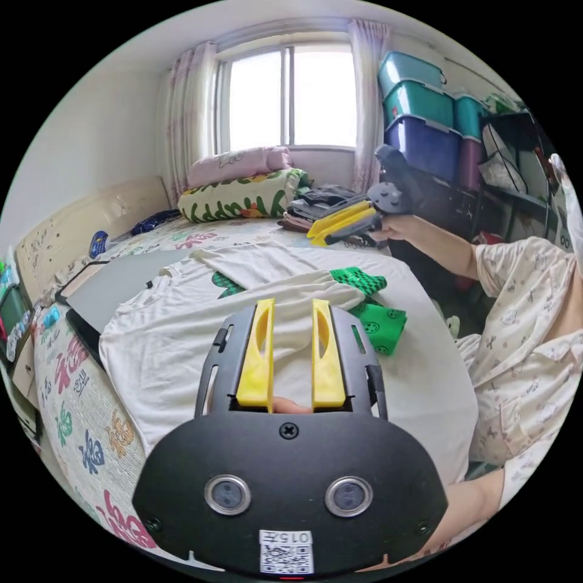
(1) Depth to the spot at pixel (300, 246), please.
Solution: 114.7 centimeters
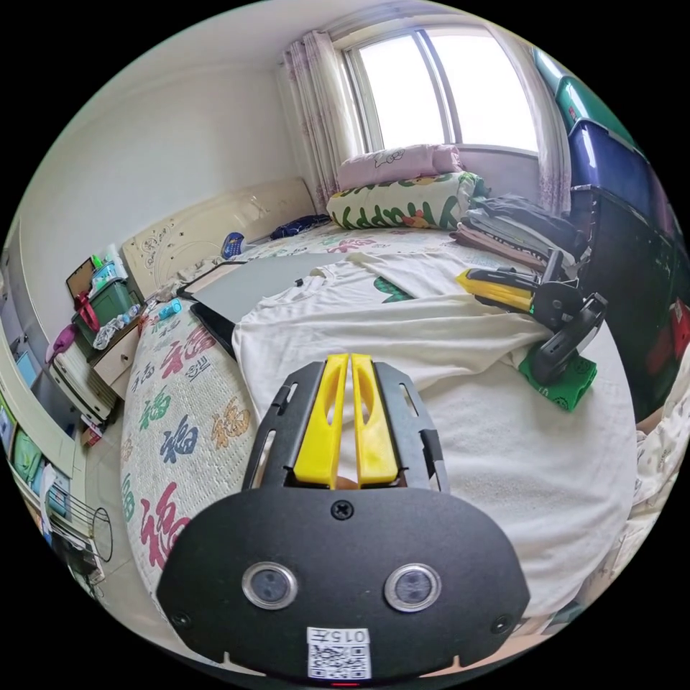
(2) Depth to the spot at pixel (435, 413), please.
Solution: 35.4 centimeters
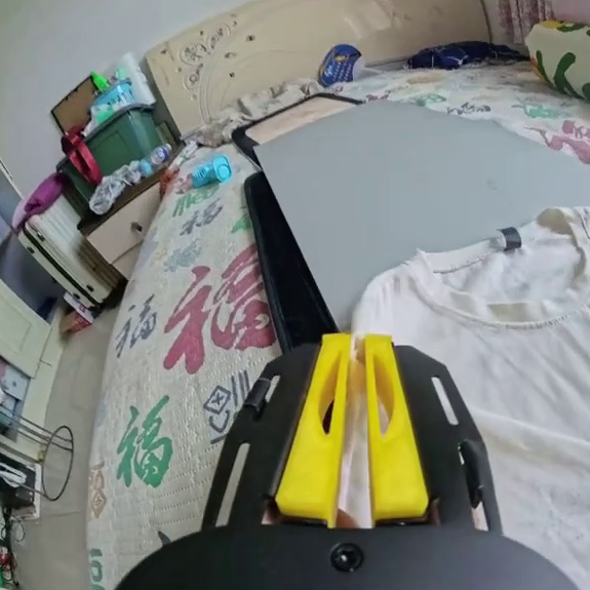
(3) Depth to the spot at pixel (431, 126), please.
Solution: 101.8 centimeters
